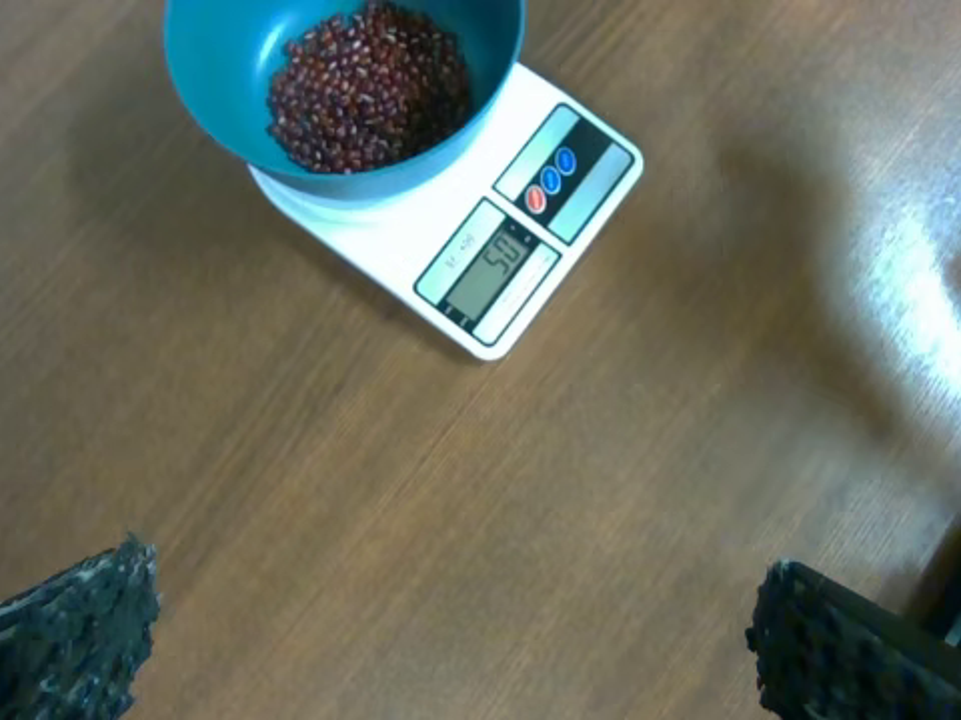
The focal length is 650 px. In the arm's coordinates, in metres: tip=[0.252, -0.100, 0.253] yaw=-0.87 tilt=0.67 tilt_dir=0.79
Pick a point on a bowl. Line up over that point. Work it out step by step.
Bowl: at (341, 91)
Going straight down, the gripper lands at: (495, 522)
Gap right in the picture: about -0.083 m
Gap up in the picture: about 0.229 m
Picture right, in the arm's axes = (cos(yaw), sin(yaw)) = (cos(-0.87), sin(-0.87)) = (0.645, -0.764)
Picture up, in the arm's axes = (-sin(yaw), cos(yaw)) = (0.764, 0.645)
Move = gap right * picture right + gap up * picture up = -0.083 * (0.645, -0.764) + 0.229 * (0.764, 0.645) = (0.121, 0.211) m
Goal = tip + move = (0.252, -0.100) + (0.121, 0.211) = (0.373, 0.111) m
Distance to move = sqrt(0.121^2 + 0.211^2) = 0.243 m
Lined up before moving (within 0.02 m)? 0.243 >= 0.02, so no
